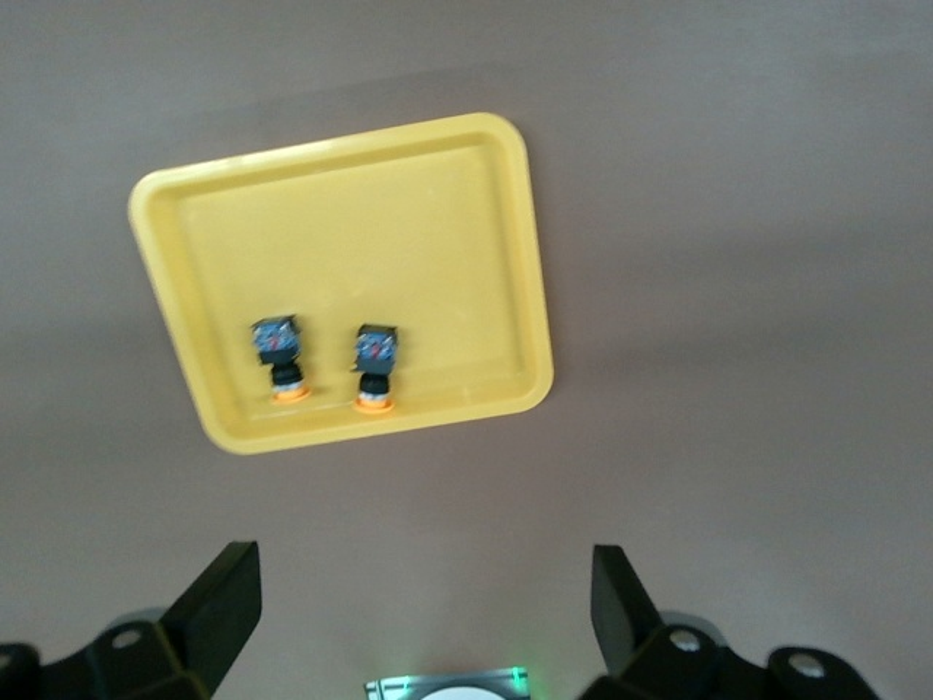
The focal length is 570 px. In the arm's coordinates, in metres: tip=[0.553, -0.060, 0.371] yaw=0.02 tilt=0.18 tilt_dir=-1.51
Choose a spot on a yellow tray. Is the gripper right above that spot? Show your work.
Yellow tray: at (400, 226)
Where the gripper would land: (450, 297)
Gap right in the picture ≈ -0.045 m
Gap up in the picture ≈ 0.065 m
Picture right, in the arm's axes = (cos(yaw), sin(yaw)) = (cos(0.02), sin(0.02)) = (1.000, 0.020)
Picture up, in the arm's axes = (-sin(yaw), cos(yaw)) = (-0.020, 1.000)
Move = gap right × picture right + gap up × picture up = -0.045 × (1.000, 0.020) + 0.065 × (-0.020, 1.000) = (-0.046, 0.064) m
Target = tip + move = (0.553, -0.060) + (-0.046, 0.064) = (0.507, 0.004) m
Length of the move = √((-0.046)² + 0.064²) = 0.079 m
Lined up (within 0.02 m)? 0.079 ≥ 0.02, so no
